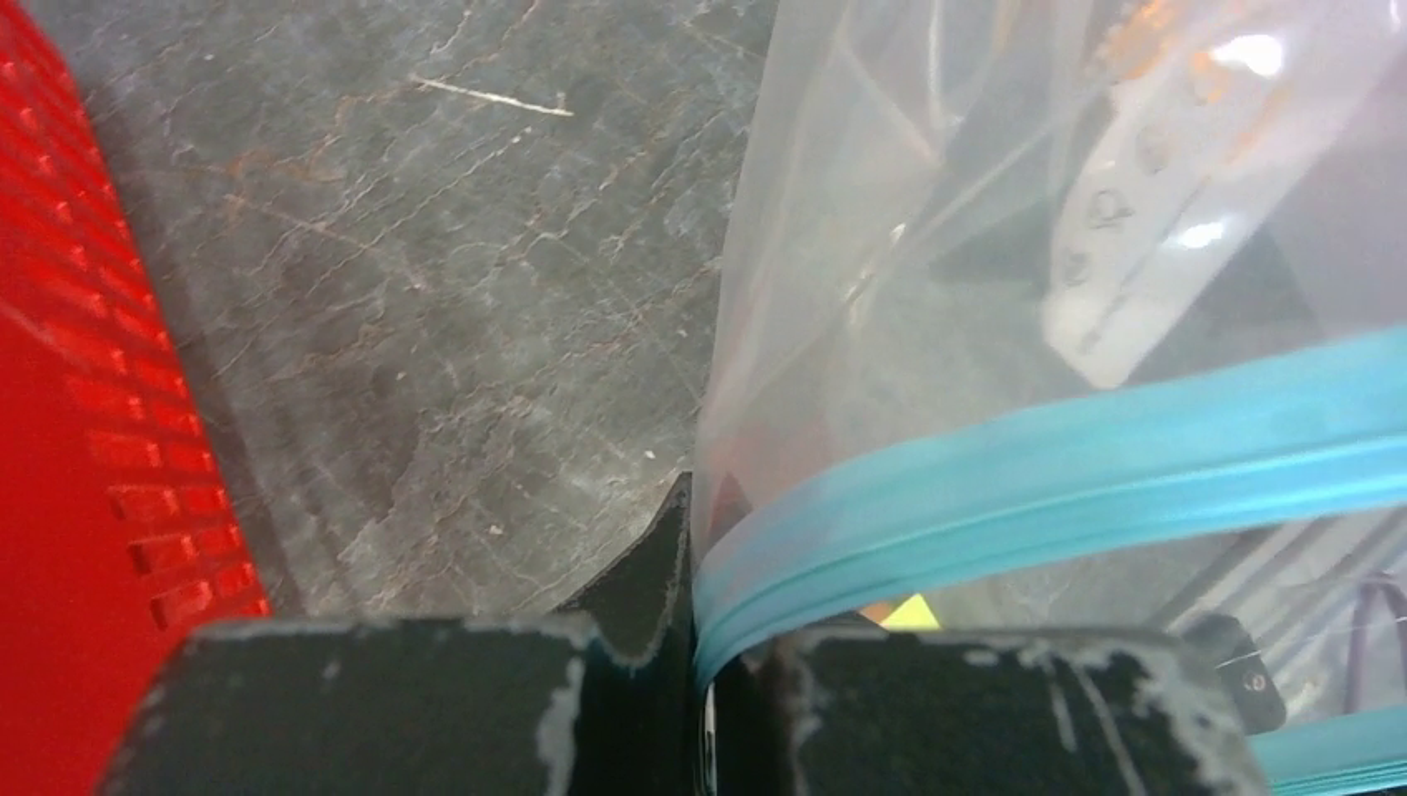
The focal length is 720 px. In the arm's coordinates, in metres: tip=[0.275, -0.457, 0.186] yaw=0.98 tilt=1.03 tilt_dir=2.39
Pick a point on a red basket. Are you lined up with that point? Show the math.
Red basket: pixel (125, 559)
Going straight down, the gripper lands at: (606, 491)
Error right in the image ≈ -0.129 m
Error up in the image ≈ -0.016 m
Image right, in the arm's axes = (cos(yaw), sin(yaw)) = (cos(0.98), sin(0.98)) = (0.557, 0.830)
Image up, in the arm's axes = (-sin(yaw), cos(yaw)) = (-0.830, 0.557)
Move = error right × image right + error up × image up = -0.129 × (0.557, 0.830) + (-0.016) × (-0.830, 0.557) = (-0.059, -0.116) m
New position = tip + move = (0.275, -0.457) + (-0.059, -0.116) = (0.216, -0.573) m
Distance to move = √((-0.059)² + (-0.116)²) = 0.130 m
Lined up (within 0.02 m)? 0.130 ≥ 0.02, so no
